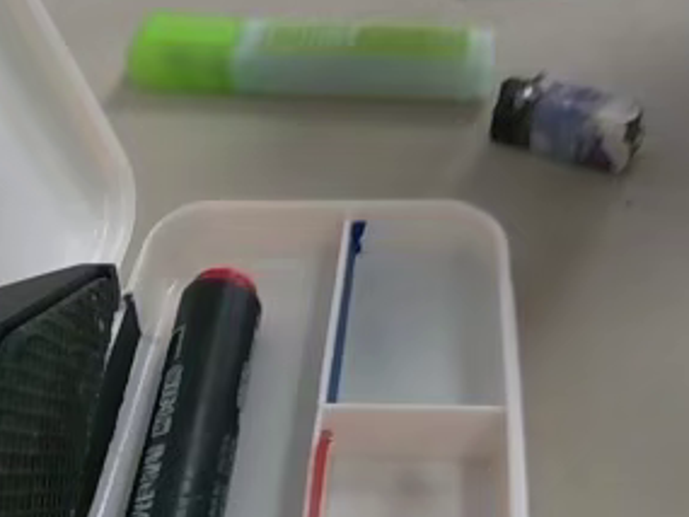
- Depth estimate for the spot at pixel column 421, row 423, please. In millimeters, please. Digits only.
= 196
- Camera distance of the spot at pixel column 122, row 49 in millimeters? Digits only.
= 331
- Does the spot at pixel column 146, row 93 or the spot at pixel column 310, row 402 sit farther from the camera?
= spot at pixel column 146, row 93
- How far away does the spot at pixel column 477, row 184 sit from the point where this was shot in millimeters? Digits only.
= 265
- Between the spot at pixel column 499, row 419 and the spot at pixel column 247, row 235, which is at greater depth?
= spot at pixel column 247, row 235
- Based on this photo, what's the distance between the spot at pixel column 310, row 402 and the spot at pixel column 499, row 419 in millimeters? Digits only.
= 47
